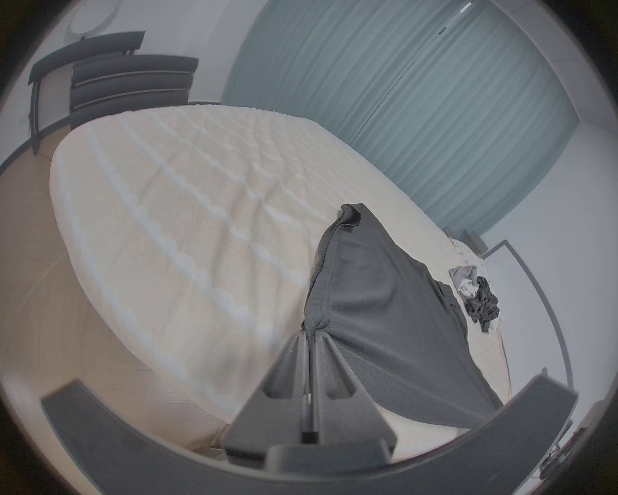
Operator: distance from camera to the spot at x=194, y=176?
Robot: 8.3 in or so.
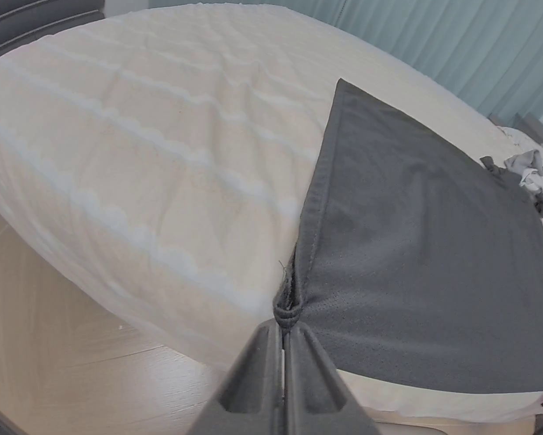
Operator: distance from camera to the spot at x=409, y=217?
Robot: 7.8 in or so.
